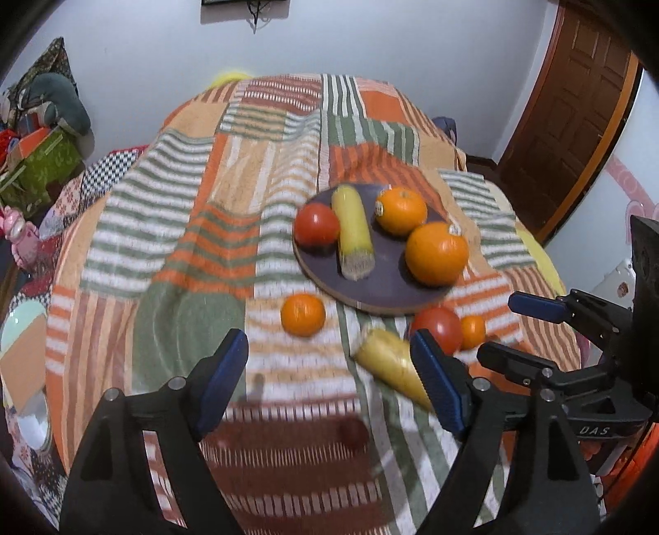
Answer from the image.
Does the patchwork cloth at 184,255 need to be pushed right or left to be horizontally centred in the photo?
Answer:
right
which direction does the patchwork cloth at 184,255 need to be dragged to reach the red tomato at 316,227, right or left?
Answer:
right
For the red tomato at 316,227 to reach the location of the large orange at 435,253, what distances along the camera's left/right, up/down and forward/back are needed? Roughly is fine.
Answer:
right: 11 centimeters, down: 3 centimeters and back: 2 centimeters
At a 8 centimeters opening, is the red tomato at 316,227 too wide for the gripper fingers? Reply YES or NO.
Answer:
NO
